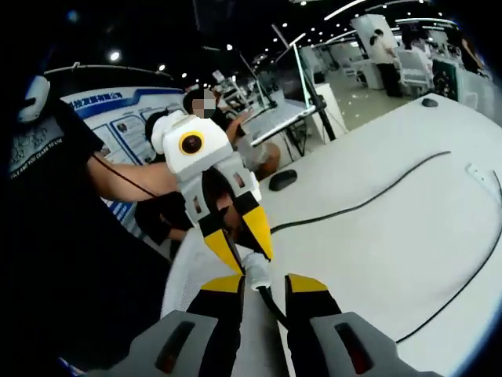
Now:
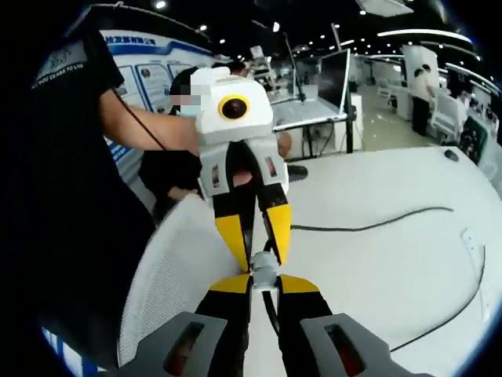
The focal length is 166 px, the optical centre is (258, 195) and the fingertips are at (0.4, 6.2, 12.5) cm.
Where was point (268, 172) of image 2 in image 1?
[237, 185]
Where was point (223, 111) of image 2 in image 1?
[184, 149]
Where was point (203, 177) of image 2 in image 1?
[188, 208]
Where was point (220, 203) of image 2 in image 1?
[206, 225]
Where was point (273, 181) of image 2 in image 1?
[243, 191]
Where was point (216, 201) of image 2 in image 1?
[202, 224]
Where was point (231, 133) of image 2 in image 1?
[198, 164]
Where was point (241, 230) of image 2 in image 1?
[227, 241]
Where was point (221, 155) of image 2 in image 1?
[198, 186]
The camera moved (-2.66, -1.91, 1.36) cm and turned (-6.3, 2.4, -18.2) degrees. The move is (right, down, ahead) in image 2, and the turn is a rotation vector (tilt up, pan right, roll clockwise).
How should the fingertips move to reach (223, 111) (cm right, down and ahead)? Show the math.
Same point in image 1: (184, 149)
Lens distortion: too large to triangulate
Depth ≈ 13.1 cm
Right of the camera ≈ -3.1 cm
Down from the camera ≈ -7.4 cm
From the fingertips = (right, down, depth) - fingertips = (-3.1, -7.4, 13.1) - (0.4, 6.2, 12.5) = (-3.5, -13.6, 0.6) cm
If I closed now, would that point be between the fingertips? no
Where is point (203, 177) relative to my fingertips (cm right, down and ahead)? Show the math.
Same point in image 1: (188, 208)
Lens distortion: too large to triangulate
Depth ≈ 15.3 cm
Right of the camera ≈ -5.3 cm
Down from the camera ≈ -1.7 cm
From the fingertips = (right, down, depth) - fingertips = (-5.3, -1.7, 15.3) - (0.4, 6.2, 12.5) = (-5.7, -7.9, 2.8) cm
If I closed now, would that point be between the fingertips? no
